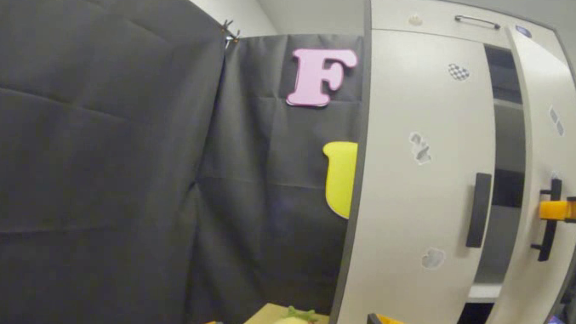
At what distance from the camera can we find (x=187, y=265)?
1.02 metres

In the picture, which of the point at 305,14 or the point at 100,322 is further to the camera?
the point at 305,14

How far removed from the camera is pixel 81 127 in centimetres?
66.4

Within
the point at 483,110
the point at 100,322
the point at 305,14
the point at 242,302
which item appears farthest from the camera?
the point at 305,14

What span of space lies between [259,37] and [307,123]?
2.043ft

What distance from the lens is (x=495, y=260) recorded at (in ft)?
2.07

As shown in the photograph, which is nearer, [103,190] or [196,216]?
[103,190]

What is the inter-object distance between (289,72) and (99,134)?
83.3 cm

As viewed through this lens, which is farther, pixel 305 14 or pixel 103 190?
pixel 305 14

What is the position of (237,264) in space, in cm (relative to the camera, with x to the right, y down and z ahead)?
(-21.8, 49.1, 107.2)

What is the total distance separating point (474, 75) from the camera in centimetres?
44.5

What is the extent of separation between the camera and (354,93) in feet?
3.50

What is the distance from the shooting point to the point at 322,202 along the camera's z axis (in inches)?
40.28

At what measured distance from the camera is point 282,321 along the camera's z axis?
23.50 inches

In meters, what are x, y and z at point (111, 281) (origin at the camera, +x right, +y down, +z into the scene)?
(-0.607, 0.439, 0.692)

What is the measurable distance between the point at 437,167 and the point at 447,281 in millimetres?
257

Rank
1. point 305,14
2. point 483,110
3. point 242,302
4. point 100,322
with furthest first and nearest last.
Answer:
point 305,14
point 242,302
point 100,322
point 483,110

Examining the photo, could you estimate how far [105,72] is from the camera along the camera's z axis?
2.384 feet

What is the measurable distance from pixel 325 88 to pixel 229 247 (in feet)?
2.89

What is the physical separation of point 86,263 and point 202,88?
3.072 ft

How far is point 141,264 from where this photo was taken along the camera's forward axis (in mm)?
820

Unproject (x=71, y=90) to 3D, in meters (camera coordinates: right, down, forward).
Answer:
(-0.667, -0.276, 0.621)

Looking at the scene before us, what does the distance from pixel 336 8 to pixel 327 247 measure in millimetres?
2240
